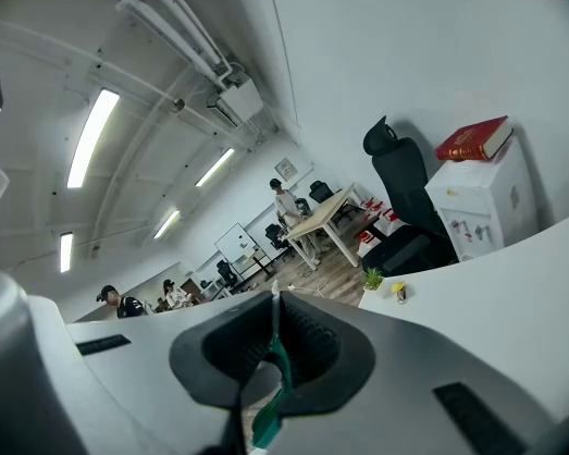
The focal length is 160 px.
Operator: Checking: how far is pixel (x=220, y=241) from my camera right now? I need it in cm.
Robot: Relative to the camera, pixel (x=220, y=241) sits at a depth of 536cm.
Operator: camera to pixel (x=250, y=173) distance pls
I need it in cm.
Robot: Relative to the camera, pixel (x=250, y=173) sits at a depth of 484cm.
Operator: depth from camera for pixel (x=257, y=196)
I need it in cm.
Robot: In camera coordinates, pixel (x=257, y=196) has a depth of 497cm.
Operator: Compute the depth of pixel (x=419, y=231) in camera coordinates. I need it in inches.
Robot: The estimated depth of pixel (x=419, y=231) from the camera is 38in.
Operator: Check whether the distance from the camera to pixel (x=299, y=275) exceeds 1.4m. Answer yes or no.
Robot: Yes
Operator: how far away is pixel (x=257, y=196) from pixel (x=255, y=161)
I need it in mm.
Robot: The vector from pixel (x=255, y=161) to pixel (x=257, y=196) has a length of 1086mm.
